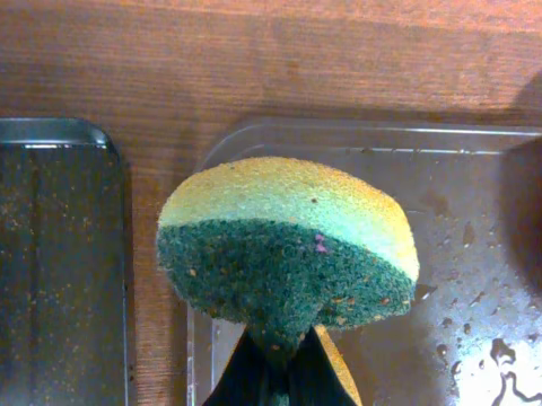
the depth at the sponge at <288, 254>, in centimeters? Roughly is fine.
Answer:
~7 centimetres.
